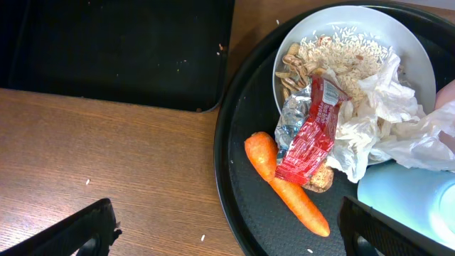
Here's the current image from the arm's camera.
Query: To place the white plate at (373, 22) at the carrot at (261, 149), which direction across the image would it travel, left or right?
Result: left
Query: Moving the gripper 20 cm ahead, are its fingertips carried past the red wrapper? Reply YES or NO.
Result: YES
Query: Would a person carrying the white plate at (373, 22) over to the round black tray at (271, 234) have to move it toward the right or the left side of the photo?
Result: left
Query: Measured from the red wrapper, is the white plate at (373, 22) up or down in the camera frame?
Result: up
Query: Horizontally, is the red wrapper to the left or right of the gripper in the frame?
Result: right
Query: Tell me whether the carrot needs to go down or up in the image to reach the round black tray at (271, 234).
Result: down
